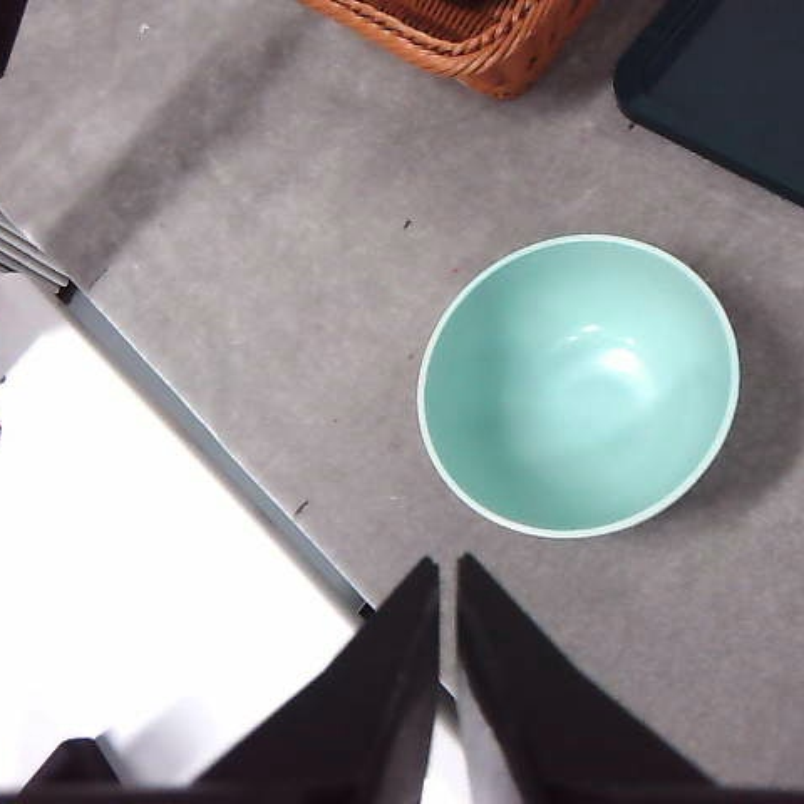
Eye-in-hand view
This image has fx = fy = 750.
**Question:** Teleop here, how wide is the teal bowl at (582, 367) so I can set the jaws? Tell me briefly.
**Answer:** The teal bowl at (582, 367) is approximately 12.2 cm in width.

